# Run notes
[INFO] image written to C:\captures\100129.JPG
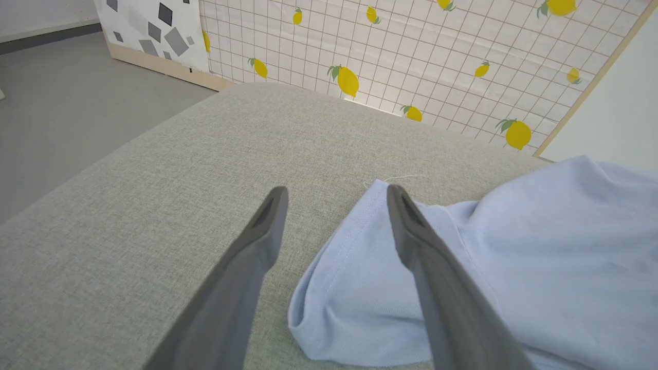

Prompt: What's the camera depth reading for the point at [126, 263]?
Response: 15.7 centimeters.

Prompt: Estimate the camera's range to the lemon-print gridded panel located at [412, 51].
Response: 75.9 centimeters.

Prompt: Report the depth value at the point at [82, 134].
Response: 77.2 centimeters.

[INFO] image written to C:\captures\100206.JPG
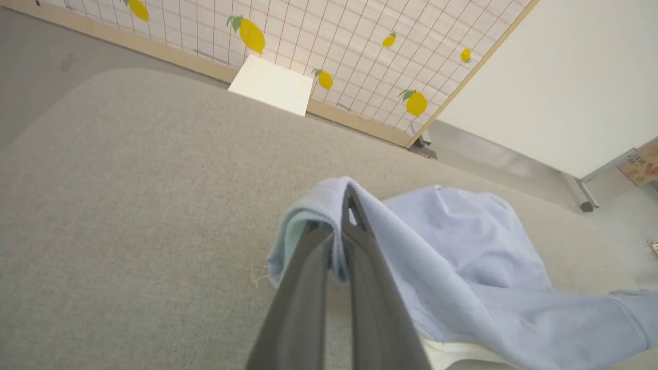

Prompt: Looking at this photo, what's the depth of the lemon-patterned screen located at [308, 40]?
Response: 75.9 centimeters.

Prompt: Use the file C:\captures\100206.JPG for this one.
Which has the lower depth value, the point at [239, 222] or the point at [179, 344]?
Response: The point at [179, 344].

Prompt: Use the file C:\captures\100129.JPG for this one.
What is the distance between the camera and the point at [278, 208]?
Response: 9.5 centimeters.

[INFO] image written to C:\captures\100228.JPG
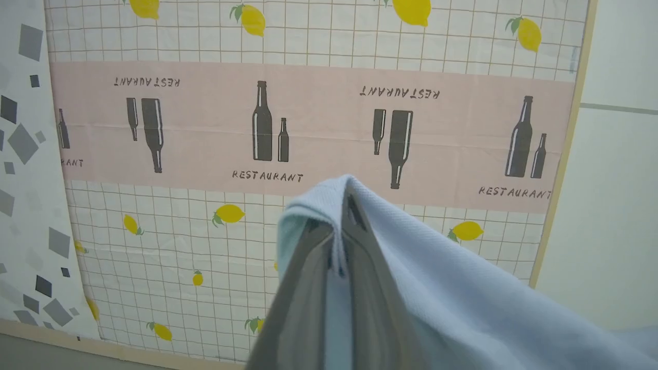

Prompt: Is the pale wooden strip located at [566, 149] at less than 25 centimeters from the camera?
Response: No.

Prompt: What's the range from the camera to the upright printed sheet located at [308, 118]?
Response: 57.5 centimeters.

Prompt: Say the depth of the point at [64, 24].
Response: 55.6 centimeters.

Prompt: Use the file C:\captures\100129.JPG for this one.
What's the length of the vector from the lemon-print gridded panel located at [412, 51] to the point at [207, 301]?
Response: 85.8 centimeters.

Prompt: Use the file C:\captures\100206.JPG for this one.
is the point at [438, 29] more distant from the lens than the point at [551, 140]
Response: No.

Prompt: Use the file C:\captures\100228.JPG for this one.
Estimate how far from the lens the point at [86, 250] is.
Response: 68.7 centimeters.

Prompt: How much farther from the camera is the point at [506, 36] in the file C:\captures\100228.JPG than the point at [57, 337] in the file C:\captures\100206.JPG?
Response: 35.9 centimeters.

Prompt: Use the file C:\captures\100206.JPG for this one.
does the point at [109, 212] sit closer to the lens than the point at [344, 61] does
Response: Yes.

